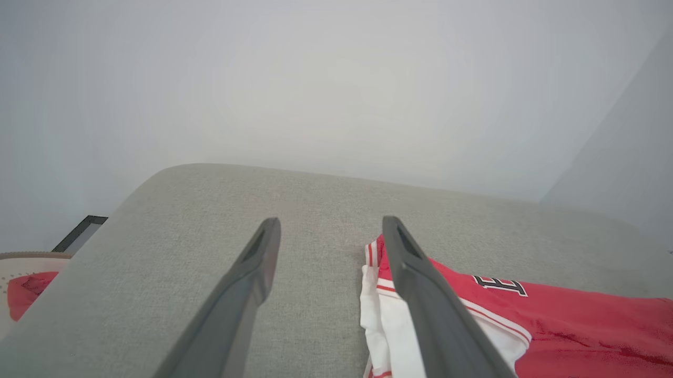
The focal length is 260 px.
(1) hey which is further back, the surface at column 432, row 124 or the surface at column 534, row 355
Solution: The surface at column 432, row 124 is further.
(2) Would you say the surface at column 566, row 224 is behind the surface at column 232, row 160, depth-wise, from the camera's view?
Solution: No
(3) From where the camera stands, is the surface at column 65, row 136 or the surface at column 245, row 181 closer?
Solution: The surface at column 245, row 181, it seems.
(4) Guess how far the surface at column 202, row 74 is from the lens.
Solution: 53.0 centimetres from the camera.
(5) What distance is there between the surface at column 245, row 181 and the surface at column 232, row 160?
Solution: Just about 24.6 centimetres.
